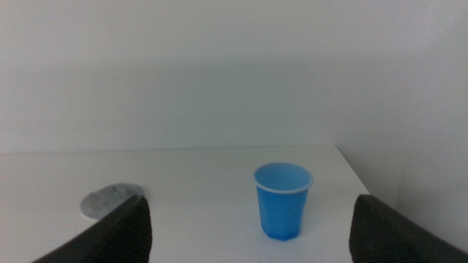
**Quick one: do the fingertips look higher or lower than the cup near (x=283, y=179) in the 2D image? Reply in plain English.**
In the 2D image, the fingertips appear lower than the cup near (x=283, y=179).

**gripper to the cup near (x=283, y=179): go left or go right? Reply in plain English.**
Compared with the jaws, the cup near (x=283, y=179) is off to the right.

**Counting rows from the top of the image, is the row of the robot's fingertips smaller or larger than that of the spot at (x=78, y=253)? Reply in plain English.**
The row number is smaller for the robot's fingertips.

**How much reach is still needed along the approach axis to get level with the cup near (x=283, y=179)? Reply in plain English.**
The axial distance from the jaws to the cup near (x=283, y=179) is 10.7in.

